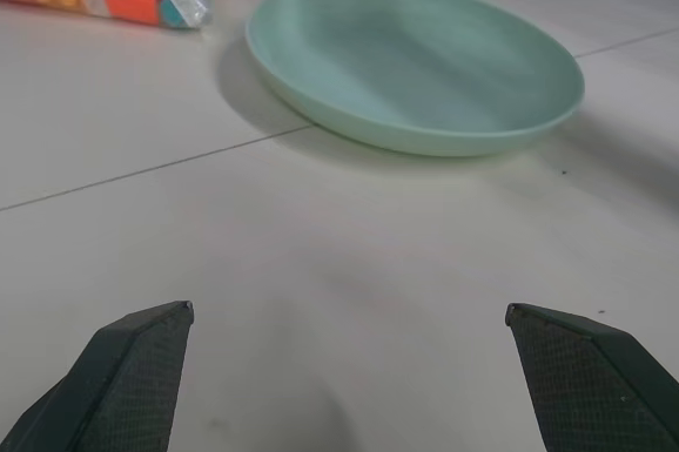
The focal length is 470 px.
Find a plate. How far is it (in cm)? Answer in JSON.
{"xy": [414, 68], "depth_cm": 29.1}
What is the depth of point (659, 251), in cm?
20.8
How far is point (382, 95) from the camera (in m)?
0.27
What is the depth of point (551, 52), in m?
0.28
